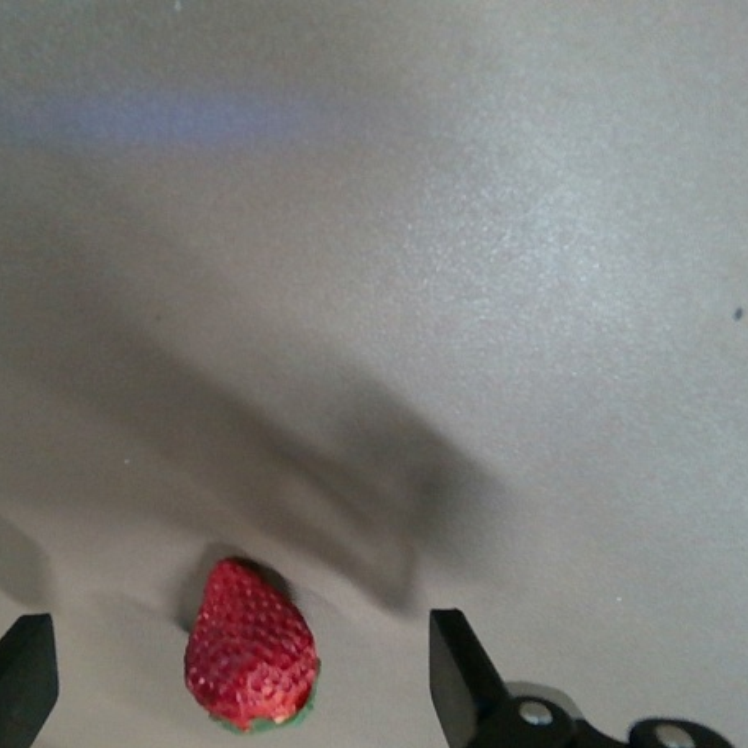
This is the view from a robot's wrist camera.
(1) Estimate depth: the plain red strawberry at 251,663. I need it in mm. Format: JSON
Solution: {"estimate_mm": 137}
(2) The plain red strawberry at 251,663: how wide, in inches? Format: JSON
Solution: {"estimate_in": 1.2}
